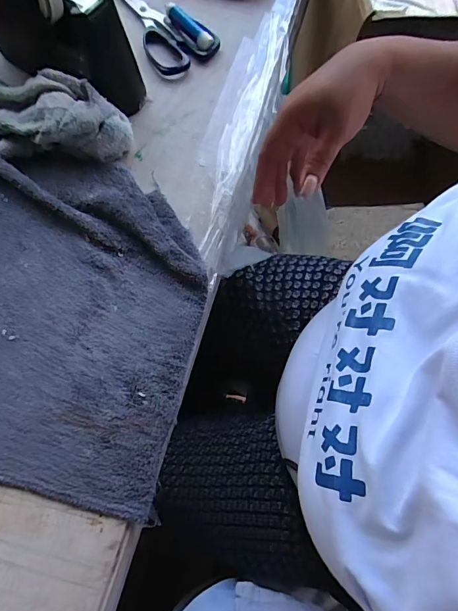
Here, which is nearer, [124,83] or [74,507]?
[74,507]

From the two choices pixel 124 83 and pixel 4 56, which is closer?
pixel 124 83

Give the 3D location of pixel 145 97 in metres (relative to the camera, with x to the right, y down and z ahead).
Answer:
(-0.086, -0.222, 0.458)

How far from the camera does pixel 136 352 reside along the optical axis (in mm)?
351

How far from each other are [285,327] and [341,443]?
263mm

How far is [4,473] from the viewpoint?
0.319 m

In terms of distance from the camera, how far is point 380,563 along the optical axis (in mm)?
199

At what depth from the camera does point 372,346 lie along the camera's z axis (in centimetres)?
24.5

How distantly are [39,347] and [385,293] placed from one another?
286 millimetres

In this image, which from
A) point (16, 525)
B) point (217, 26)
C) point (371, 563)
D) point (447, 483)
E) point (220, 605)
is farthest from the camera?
point (217, 26)

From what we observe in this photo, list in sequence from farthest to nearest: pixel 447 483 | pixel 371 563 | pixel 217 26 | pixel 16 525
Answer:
pixel 217 26, pixel 16 525, pixel 371 563, pixel 447 483

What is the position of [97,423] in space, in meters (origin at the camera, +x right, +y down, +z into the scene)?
(-0.104, 0.099, 0.330)

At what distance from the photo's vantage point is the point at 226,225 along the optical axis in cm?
39.9

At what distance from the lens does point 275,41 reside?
0.480 meters

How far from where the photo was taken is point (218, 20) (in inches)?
19.22

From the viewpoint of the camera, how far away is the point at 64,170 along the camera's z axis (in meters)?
0.423

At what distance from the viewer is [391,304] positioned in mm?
249

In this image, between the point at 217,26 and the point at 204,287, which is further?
the point at 217,26

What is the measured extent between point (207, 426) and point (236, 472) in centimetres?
8.6

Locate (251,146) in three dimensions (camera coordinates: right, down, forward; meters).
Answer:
(0.027, -0.166, 0.434)

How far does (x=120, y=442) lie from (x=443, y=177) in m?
0.658

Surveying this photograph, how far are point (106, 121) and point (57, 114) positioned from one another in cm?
4.2

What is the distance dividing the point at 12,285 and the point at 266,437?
312 millimetres
